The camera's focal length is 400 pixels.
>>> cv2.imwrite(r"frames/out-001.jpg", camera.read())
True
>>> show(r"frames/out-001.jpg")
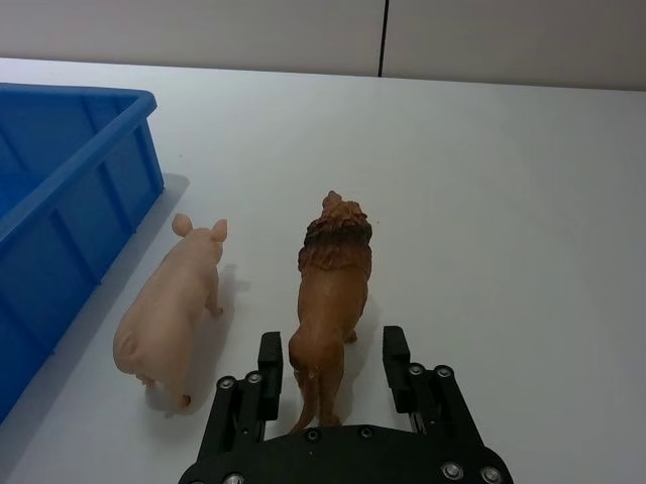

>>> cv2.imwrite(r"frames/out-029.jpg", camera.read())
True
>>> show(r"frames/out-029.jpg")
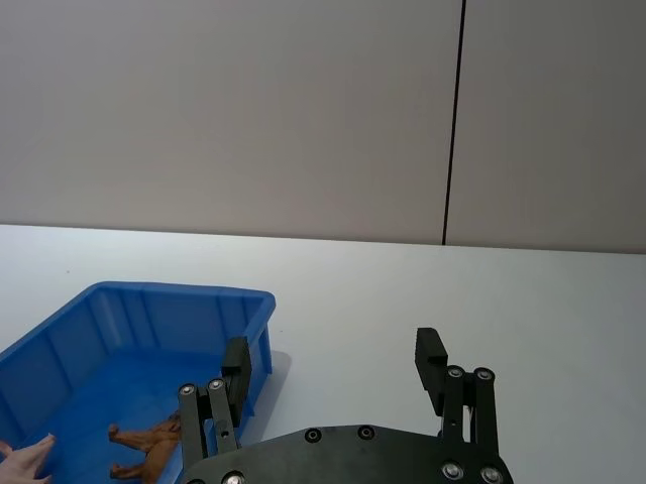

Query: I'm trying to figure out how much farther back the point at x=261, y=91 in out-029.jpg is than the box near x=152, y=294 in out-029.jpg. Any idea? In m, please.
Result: 0.17 meters
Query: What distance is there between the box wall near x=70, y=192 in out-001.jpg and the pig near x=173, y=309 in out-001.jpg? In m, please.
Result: 0.09 meters
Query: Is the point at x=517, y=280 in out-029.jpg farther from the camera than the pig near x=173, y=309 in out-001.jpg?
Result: yes
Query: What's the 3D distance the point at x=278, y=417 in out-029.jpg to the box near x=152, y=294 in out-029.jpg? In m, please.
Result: 0.15 meters
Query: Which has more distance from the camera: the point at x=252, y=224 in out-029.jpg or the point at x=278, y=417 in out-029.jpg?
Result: the point at x=252, y=224 in out-029.jpg
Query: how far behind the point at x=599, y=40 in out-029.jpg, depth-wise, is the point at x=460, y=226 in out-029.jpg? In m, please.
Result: 0.13 meters
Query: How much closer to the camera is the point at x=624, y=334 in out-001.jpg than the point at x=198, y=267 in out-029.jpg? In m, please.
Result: 0.32 meters
